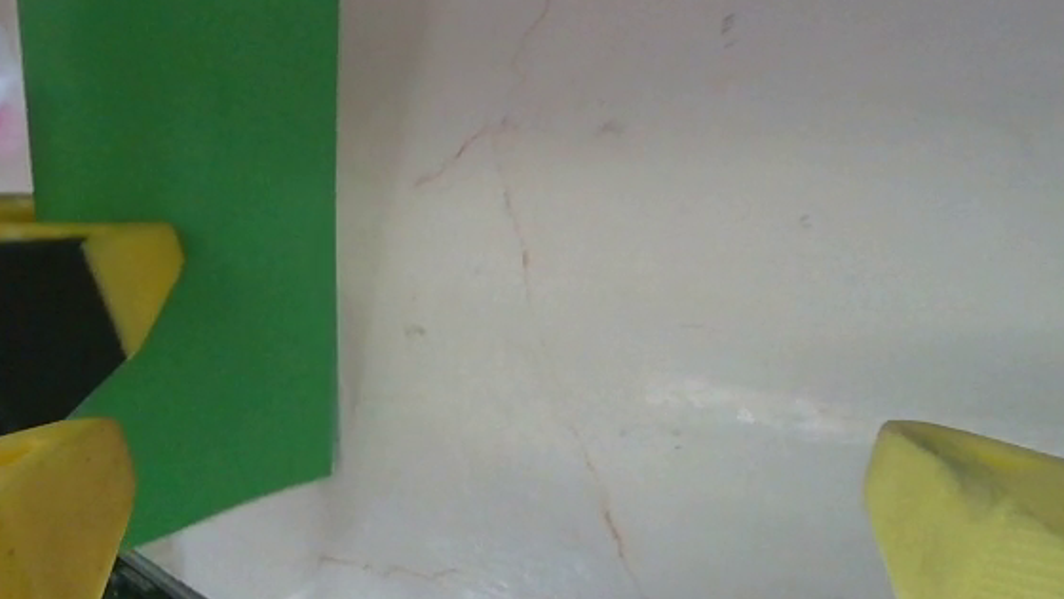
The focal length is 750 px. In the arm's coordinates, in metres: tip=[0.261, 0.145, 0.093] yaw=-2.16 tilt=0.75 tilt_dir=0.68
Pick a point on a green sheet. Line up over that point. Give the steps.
Green sheet: pixel (181, 35)
Going straight down, the gripper lands at: (764, 279)
Gap right in the picture ≈ -0.161 m
Gap up in the picture ≈ 0.044 m
Picture right, in the arm's axes = (cos(yaw), sin(yaw)) = (cos(-2.16), sin(-2.16)) = (-0.556, -0.831)
Picture up, in the arm's axes = (-sin(yaw), cos(yaw)) = (0.831, -0.556)
Move = gap right * picture right + gap up * picture up = -0.161 * (-0.556, -0.831) + 0.044 * (0.831, -0.556) = (0.126, 0.109) m
Target = tip + move = (0.261, 0.145) + (0.126, 0.109) = (0.387, 0.254) m
Distance to move = sqrt(0.126^2 + 0.109^2) = 0.167 m
Lined up before moving (within 0.02 m)? 0.167 >= 0.02, so no
